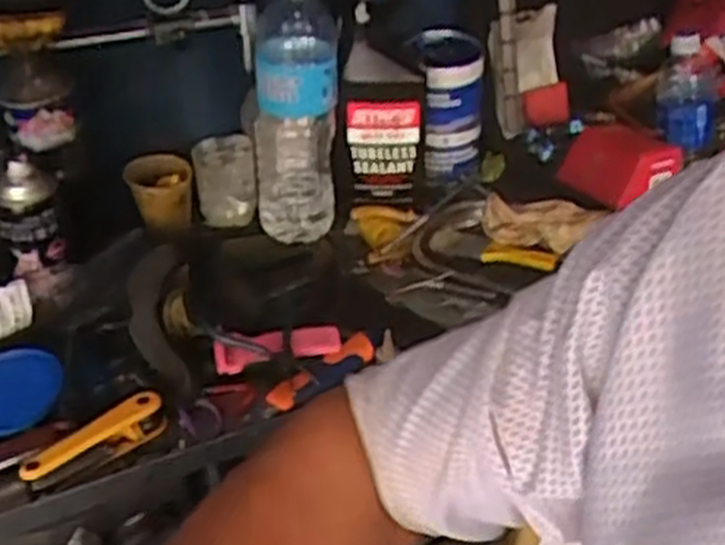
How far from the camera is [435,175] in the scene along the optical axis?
120.4cm

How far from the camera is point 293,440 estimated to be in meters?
0.417

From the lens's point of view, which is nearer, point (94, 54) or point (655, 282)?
point (655, 282)

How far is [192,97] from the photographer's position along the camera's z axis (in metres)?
1.103

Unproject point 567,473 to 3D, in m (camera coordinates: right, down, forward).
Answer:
(0.072, 0.071, 0.328)

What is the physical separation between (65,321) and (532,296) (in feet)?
2.292

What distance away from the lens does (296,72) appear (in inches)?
39.62

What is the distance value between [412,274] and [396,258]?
0.079 metres

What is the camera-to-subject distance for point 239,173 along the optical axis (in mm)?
1144

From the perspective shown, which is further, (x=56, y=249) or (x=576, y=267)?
(x=56, y=249)

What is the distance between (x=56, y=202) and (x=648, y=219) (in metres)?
0.783

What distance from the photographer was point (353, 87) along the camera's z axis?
3.535 ft

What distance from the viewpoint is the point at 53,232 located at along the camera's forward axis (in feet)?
3.116

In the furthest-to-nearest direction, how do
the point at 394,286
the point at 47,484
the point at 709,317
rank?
1. the point at 394,286
2. the point at 47,484
3. the point at 709,317

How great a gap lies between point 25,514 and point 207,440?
158 mm

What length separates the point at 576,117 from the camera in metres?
1.231

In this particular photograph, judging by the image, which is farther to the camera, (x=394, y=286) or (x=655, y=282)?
(x=394, y=286)

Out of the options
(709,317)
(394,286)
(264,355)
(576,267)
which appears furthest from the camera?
(394,286)

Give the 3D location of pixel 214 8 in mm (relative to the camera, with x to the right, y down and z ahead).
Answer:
(-173, -309, 1088)

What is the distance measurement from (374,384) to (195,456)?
0.425 metres

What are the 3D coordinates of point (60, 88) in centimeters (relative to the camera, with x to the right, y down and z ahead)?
(-32.9, -20.1, 101.7)

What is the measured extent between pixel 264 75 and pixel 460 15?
0.363 metres

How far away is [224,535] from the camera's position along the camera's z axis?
38.1 centimetres
